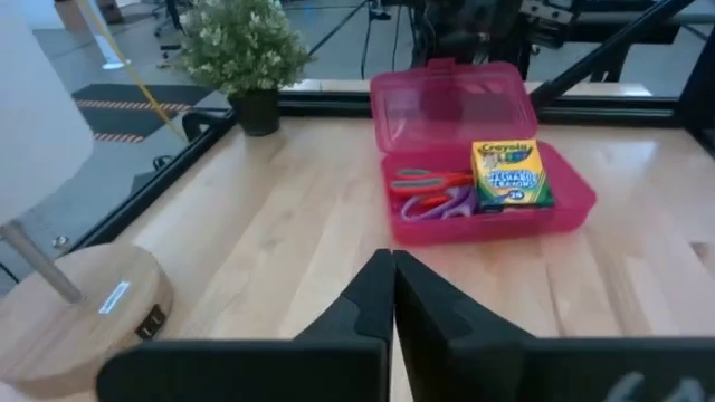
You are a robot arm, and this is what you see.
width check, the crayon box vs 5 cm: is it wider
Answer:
yes
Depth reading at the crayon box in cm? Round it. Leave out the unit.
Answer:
39
